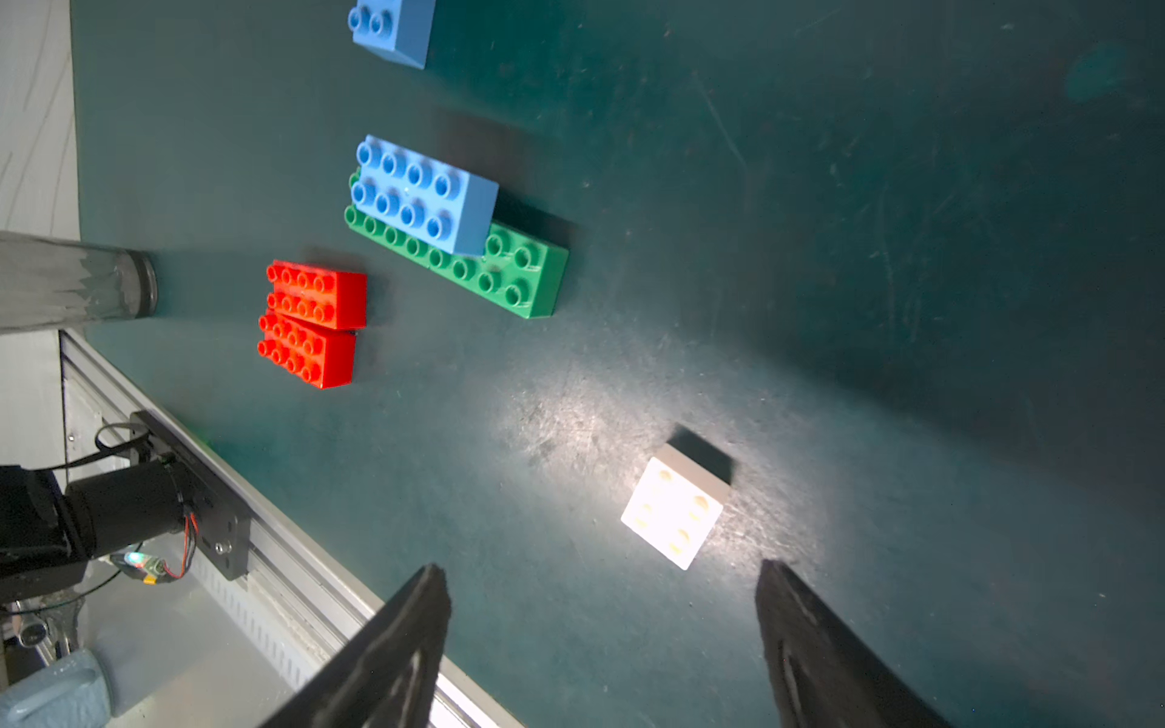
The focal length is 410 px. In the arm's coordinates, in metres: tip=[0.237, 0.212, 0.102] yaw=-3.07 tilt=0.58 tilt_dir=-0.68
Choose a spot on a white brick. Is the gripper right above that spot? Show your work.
White brick: pixel (674, 510)
Where the gripper would land: (670, 482)
Offset right in the picture ≈ 0.001 m
Offset up in the picture ≈ -0.011 m
Picture right, in the arm's axes = (cos(yaw), sin(yaw)) = (cos(-3.07), sin(-3.07)) = (-0.997, -0.072)
Picture up, in the arm's axes = (-sin(yaw), cos(yaw)) = (0.072, -0.997)
Move = offset right × picture right + offset up × picture up = 0.001 × (-0.997, -0.072) + (-0.011) × (0.072, -0.997) = (-0.002, 0.011) m
Goal = tip + move = (0.237, 0.212) + (-0.002, 0.011) = (0.235, 0.223) m
Distance to move = √((-0.002)² + 0.011²) = 0.011 m
Lined up (within 0.02 m)? 0.011 < 0.02, so yes
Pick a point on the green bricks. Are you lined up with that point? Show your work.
Green bricks: pixel (523, 270)
Where the gripper would land: (670, 482)
Offset right in the picture ≈ -0.068 m
Offset up in the picture ≈ 0.081 m
Picture right, in the arm's axes = (cos(yaw), sin(yaw)) = (cos(-3.07), sin(-3.07)) = (-0.997, -0.072)
Picture up, in the arm's axes = (-sin(yaw), cos(yaw)) = (0.072, -0.997)
Move = offset right × picture right + offset up × picture up = -0.068 × (-0.997, -0.072) + 0.081 × (0.072, -0.997) = (0.074, -0.076) m
Goal = tip + move = (0.237, 0.212) + (0.074, -0.076) = (0.311, 0.136) m
Distance to move = √(0.074² + (-0.076)²) = 0.106 m
Lined up (within 0.02 m)? 0.106 ≥ 0.02, so no
